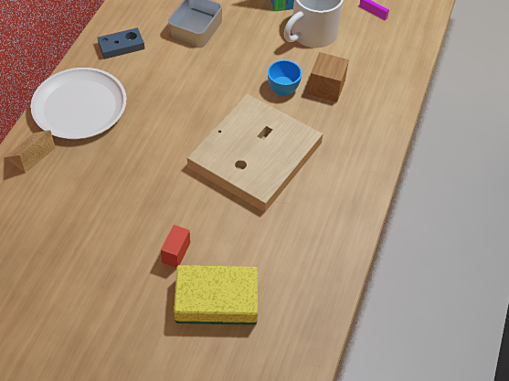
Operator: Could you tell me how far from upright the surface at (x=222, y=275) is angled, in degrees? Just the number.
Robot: 90
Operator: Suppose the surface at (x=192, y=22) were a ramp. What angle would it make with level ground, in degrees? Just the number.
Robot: 0
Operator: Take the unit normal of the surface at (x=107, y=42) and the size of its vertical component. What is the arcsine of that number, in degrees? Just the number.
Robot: 87
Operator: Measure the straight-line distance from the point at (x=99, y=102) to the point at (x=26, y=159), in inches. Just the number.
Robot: 6
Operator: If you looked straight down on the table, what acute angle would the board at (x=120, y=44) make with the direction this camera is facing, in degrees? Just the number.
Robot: 66
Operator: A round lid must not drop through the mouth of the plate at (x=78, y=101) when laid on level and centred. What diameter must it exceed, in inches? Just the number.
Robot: 5
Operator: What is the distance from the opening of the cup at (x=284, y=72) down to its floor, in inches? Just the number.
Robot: 1
